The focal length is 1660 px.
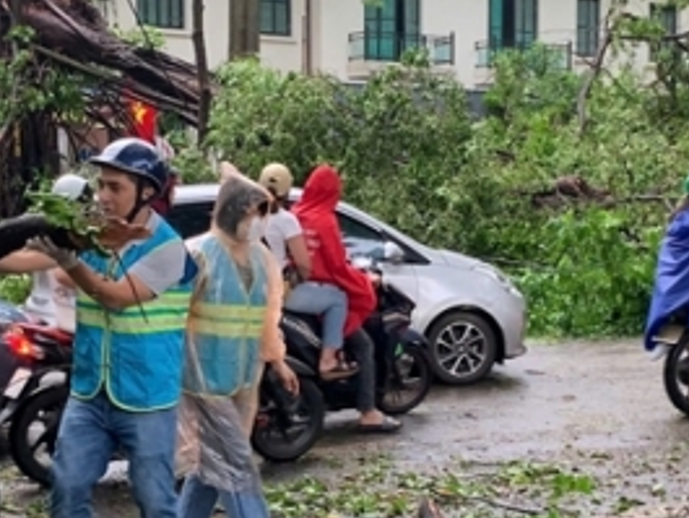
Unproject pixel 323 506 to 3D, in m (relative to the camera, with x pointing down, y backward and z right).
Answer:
(1.27, -8.49, -0.11)

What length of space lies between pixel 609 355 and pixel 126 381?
901 cm

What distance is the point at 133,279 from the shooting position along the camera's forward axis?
5881 mm

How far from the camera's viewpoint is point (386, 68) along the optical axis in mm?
17801

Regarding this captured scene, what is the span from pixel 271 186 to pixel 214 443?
3.19 m

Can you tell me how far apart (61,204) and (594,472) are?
5.17 m

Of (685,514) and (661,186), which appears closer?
(685,514)

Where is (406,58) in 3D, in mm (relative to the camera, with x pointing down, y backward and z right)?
(-2168, -18132, 678)

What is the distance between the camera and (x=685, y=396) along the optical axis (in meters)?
11.0

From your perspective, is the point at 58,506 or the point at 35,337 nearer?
the point at 58,506

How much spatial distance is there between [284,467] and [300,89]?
8359mm

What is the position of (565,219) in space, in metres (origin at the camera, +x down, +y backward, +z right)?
(-0.39, -16.61, 2.21)

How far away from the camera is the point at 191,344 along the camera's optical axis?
688 cm

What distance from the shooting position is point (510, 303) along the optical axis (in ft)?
41.0

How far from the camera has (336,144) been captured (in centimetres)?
1731

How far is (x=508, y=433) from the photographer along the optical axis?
10.7 meters

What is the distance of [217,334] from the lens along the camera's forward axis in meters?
6.87

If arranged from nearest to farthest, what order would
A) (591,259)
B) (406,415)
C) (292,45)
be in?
(406,415)
(591,259)
(292,45)

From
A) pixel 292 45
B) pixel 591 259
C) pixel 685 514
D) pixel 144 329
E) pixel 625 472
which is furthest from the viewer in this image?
pixel 292 45

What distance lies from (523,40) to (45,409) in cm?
3201

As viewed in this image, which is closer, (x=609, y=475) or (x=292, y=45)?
(x=609, y=475)

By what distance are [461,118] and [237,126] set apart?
2.43 m

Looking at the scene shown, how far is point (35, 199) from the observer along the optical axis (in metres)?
5.09
